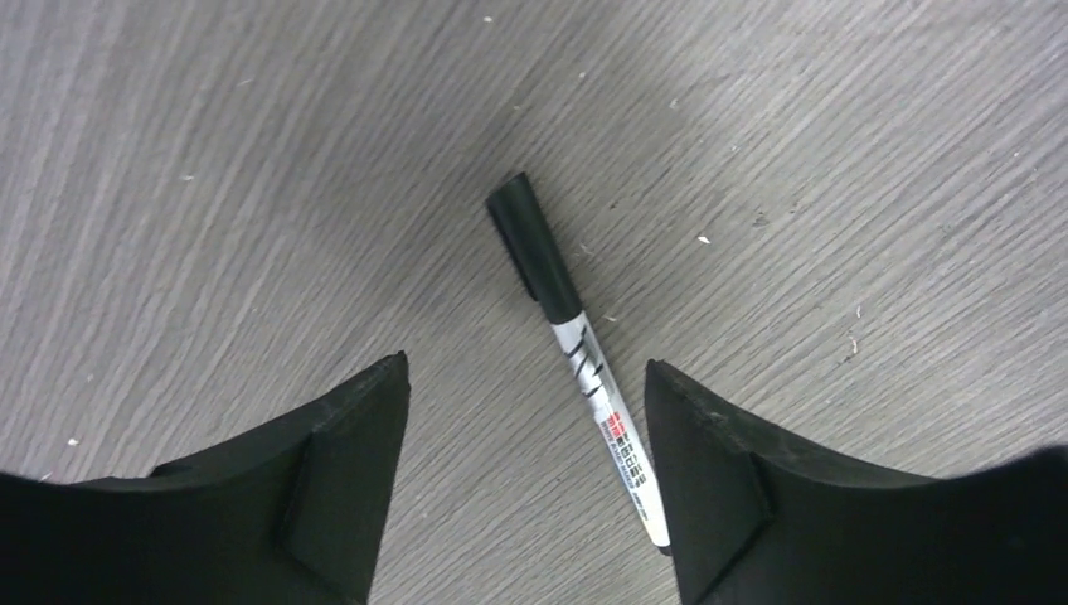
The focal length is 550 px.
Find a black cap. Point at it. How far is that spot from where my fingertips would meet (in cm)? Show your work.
Where the fingertips would meet: pixel (524, 371), depth ≈ 14.9 cm
Black cap: pixel (513, 207), depth ≈ 14.2 cm
Ahead = object depth - fingertip depth = 14.2 - 14.9 = -0.7 cm
Right of the fingertips ≈ -0.3 cm
Down from the fingertips ≈ -4.3 cm
Straight-line distance = √(ahead² + right² + down²) = √((-0.7)² + (-0.3)² + (-4.3)²) = 4.4 cm
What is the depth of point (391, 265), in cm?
16.0
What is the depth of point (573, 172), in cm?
14.3
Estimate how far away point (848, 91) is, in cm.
12.9
